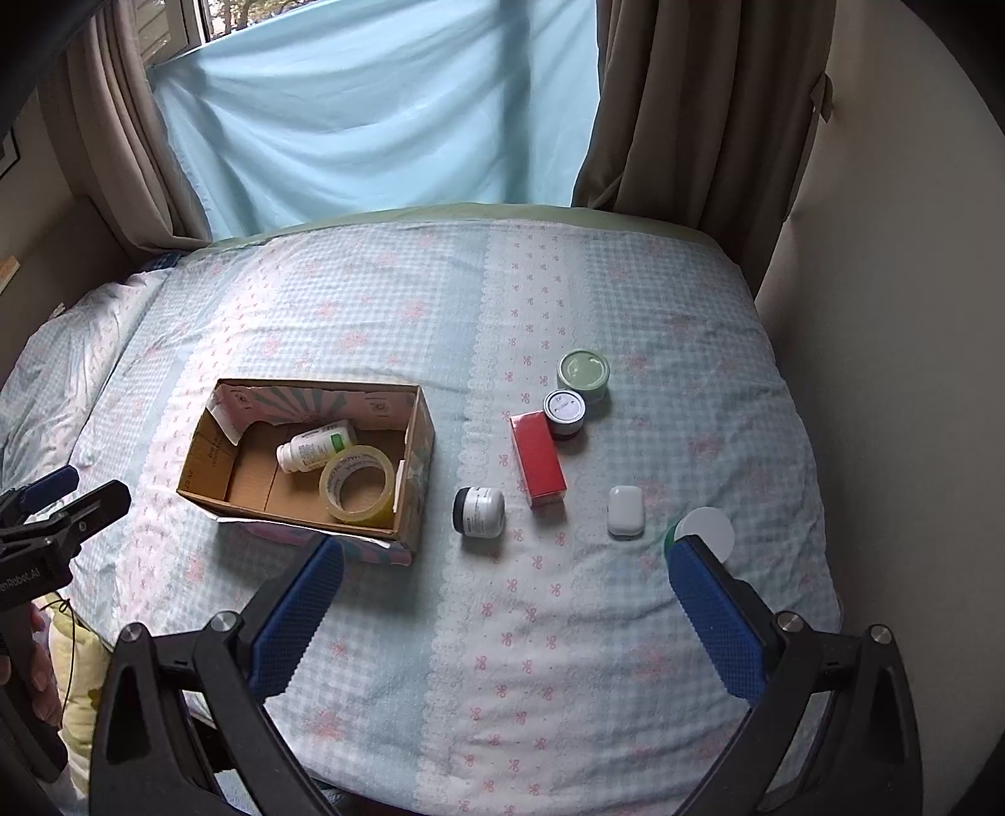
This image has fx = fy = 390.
[request] Tell me the width of the pale green round tin in the real world.
1: 72 mm 2: 29 mm 3: 46 mm 4: 114 mm
[reply] 1
[request] The red carton: how wide?
1: 71 mm 2: 43 mm 3: 26 mm
[reply] 2
[request] How long is the red carton?
1: 25 mm 2: 108 mm 3: 41 mm 4: 66 mm
[reply] 2
